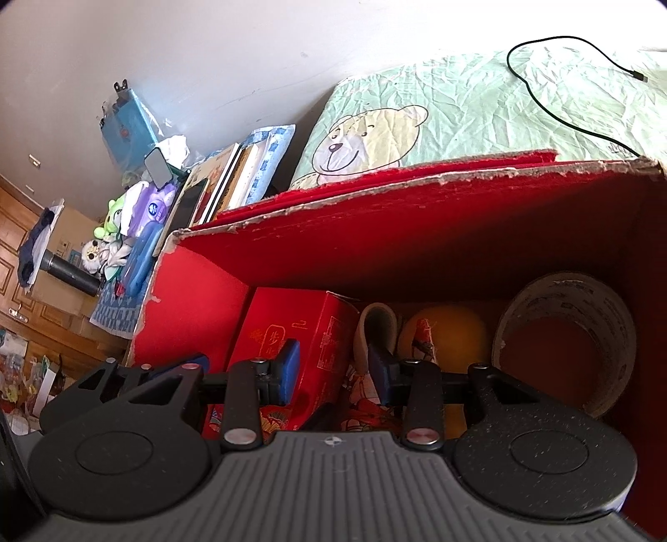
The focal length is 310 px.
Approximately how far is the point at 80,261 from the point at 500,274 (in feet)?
3.855

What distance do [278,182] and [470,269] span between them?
40.9 centimetres

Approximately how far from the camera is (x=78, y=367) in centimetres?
164.8

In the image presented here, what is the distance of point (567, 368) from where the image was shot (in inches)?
6.05

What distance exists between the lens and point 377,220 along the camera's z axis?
148 mm

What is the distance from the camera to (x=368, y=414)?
0.546ft

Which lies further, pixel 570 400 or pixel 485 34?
pixel 485 34

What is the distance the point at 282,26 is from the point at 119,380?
54.0 centimetres

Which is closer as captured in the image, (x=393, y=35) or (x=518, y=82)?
(x=518, y=82)

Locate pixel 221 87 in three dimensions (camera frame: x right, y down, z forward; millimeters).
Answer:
(-232, -376, 537)

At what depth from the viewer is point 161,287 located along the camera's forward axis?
0.197 metres

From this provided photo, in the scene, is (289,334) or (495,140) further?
(495,140)

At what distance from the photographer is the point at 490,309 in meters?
0.199

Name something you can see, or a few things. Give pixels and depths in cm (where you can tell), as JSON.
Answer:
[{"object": "red gift carton", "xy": [291, 333]}, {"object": "red cardboard box", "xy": [417, 233], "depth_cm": 15.2}]

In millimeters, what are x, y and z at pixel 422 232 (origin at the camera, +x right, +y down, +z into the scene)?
(44, -19, 150)

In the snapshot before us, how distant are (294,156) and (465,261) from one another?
485 millimetres

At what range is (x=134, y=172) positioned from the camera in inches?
26.65

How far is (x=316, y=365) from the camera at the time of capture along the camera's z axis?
20.2 cm
